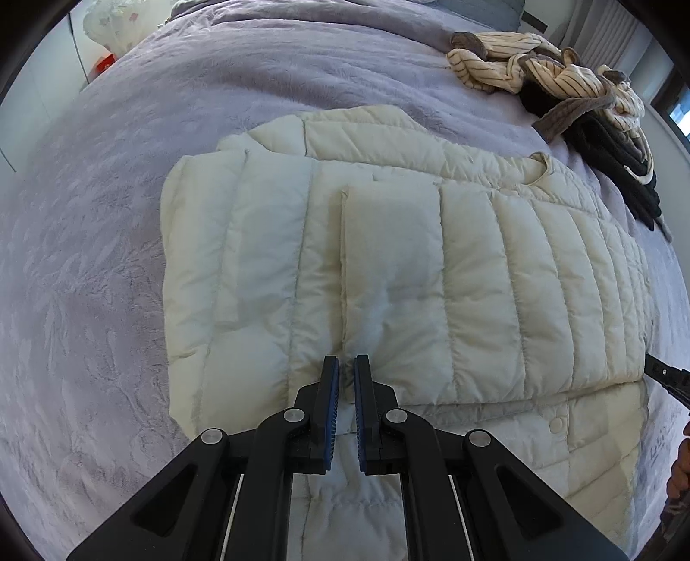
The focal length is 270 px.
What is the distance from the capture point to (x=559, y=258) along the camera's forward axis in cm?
12.6

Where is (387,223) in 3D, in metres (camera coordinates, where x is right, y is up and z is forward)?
(0.019, 0.034, 0.126)

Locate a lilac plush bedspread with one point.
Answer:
(107, 267)

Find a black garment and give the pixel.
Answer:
(621, 159)

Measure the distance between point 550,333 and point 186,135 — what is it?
326mm

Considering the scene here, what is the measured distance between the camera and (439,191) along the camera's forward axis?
0.455 feet

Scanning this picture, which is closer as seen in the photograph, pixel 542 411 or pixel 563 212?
pixel 542 411

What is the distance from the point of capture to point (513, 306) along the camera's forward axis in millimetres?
118

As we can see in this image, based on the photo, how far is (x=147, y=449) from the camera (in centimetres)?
10.3

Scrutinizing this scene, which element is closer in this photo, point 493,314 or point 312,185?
point 493,314

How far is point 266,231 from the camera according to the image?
5.03 inches

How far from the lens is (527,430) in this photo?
108 mm

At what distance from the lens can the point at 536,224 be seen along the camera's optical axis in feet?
0.44

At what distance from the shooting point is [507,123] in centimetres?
28.4

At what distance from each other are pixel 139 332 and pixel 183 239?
0.07 m

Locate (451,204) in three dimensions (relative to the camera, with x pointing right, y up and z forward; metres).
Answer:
(0.057, 0.050, 0.134)

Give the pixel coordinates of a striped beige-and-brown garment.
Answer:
[534, 64]

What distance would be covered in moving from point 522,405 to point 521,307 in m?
0.05

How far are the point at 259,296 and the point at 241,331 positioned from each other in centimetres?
1.8

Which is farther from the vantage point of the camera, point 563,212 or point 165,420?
point 563,212
